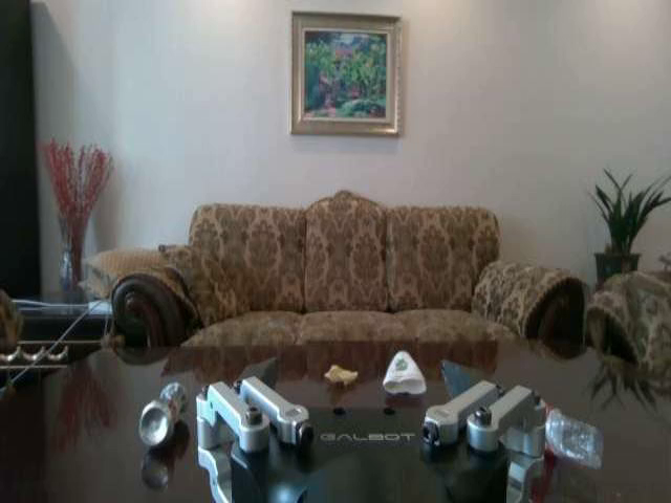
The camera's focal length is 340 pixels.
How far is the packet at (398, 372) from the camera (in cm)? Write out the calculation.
Real size ~ 8.2 cm
Endpoints: (387, 372), (420, 372)
Size in the image = 420 - 387 = 33 px
Distance = focal length * real size / size in the image = 340 * 8.2 / 33 = 84.5 cm
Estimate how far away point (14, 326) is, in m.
1.231
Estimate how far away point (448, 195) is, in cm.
260.0
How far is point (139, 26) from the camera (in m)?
2.481
